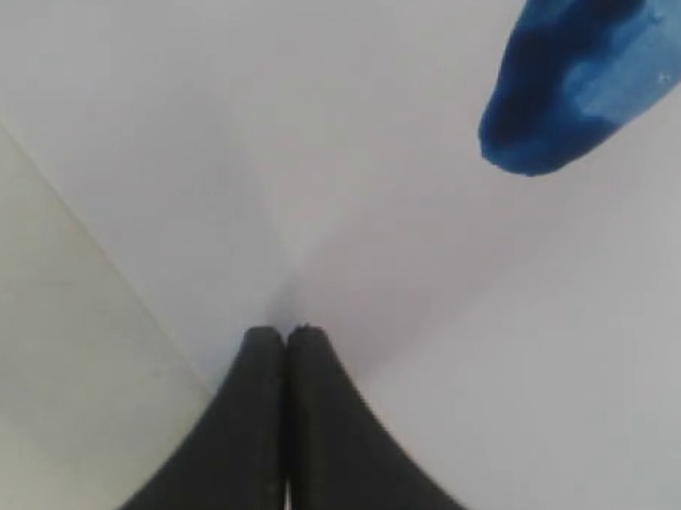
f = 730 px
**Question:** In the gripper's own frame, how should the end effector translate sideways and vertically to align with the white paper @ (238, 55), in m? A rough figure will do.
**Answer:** left by 0.01 meters, up by 0.05 meters

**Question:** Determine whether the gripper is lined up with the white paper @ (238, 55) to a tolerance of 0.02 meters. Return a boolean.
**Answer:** false

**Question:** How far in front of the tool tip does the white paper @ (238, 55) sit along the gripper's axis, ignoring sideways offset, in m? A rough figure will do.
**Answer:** about 0.02 meters

